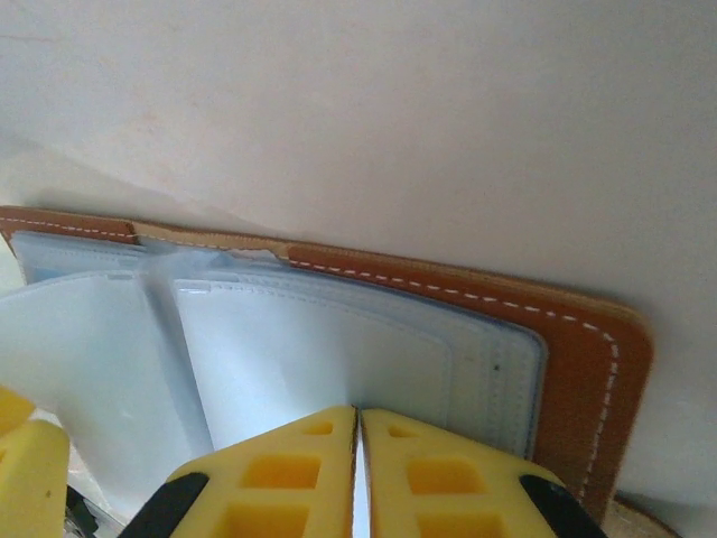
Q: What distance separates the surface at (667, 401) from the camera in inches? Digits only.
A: 2.4
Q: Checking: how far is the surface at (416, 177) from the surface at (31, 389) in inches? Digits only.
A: 5.3
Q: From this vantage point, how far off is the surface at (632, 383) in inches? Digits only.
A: 2.4
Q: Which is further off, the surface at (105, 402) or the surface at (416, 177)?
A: surface at (105, 402)
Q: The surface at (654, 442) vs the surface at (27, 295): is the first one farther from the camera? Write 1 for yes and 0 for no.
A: 0
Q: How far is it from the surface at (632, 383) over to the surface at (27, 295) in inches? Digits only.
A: 5.4
